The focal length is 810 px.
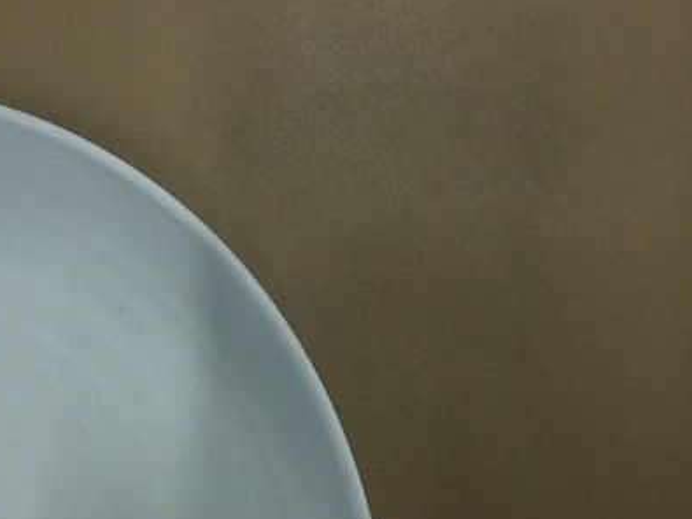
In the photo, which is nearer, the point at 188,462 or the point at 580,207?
the point at 188,462

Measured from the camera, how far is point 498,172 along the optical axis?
7.68 inches

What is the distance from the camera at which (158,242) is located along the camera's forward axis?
16.8 centimetres

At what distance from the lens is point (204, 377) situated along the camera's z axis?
16.9 centimetres

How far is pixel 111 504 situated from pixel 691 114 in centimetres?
16.1

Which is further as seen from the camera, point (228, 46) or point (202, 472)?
point (228, 46)

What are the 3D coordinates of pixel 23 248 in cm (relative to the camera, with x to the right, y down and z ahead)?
(-7.2, -0.3, 17.8)

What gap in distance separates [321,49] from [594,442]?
112 millimetres

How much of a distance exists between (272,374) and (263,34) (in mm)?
90

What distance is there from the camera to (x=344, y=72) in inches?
7.91

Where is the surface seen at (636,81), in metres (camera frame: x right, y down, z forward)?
(0.069, -0.042, 0.202)

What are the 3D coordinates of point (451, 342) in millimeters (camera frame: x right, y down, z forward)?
(24, 19, 184)

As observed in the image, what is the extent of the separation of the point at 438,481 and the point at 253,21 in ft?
0.391

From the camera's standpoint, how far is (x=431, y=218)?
192 mm

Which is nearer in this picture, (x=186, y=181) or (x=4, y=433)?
(x=4, y=433)

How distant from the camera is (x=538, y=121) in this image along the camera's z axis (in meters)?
0.199

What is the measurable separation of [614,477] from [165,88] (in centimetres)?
13.7

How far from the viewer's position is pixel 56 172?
0.170 m

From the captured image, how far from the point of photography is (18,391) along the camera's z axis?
0.572 ft

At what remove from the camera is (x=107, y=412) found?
0.567 feet

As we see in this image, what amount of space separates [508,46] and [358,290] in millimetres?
71
